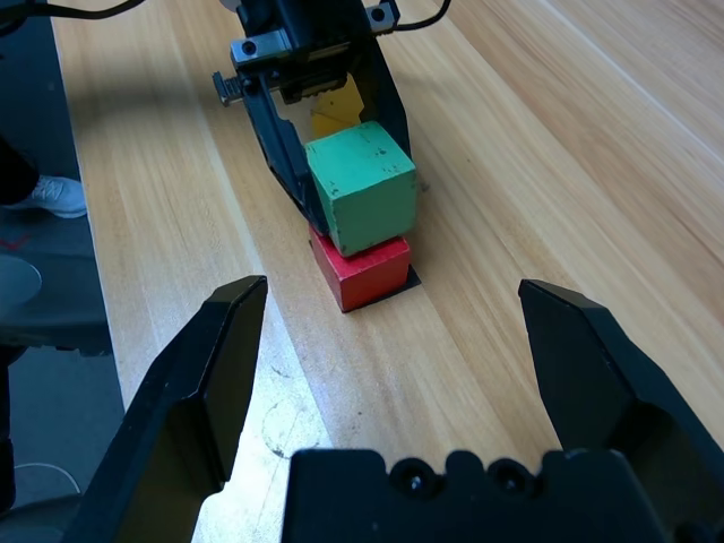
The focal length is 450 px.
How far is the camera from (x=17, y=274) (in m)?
0.400

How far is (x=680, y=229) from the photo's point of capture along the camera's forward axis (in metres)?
0.268

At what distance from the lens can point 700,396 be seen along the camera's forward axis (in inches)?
8.69

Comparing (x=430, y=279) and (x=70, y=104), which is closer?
(x=430, y=279)

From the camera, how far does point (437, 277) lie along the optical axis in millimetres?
256

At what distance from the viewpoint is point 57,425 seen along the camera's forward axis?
0.956 meters

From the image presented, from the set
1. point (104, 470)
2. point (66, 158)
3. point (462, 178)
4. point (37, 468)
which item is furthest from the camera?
point (66, 158)

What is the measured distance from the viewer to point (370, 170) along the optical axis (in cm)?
19.5

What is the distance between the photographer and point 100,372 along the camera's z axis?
101.1 cm

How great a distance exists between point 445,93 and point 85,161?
258 millimetres

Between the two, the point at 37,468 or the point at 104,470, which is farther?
the point at 37,468

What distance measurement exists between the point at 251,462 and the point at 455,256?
15.6 centimetres

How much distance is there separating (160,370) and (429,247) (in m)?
0.202

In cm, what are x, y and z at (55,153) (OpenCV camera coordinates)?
(-88.8, -34.7, 130.1)

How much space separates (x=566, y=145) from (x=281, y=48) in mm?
206

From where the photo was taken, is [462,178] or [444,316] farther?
[462,178]

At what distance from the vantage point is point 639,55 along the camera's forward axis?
342 millimetres

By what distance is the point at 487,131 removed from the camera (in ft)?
1.016

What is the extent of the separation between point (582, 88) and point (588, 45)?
50 millimetres

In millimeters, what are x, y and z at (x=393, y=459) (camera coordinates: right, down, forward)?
(17, 89, 210)

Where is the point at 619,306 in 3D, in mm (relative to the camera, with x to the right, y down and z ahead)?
(146, 19, 246)

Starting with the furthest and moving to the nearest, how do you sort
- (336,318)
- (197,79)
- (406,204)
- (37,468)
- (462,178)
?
(37,468), (197,79), (462,178), (336,318), (406,204)

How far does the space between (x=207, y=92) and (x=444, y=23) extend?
199 millimetres
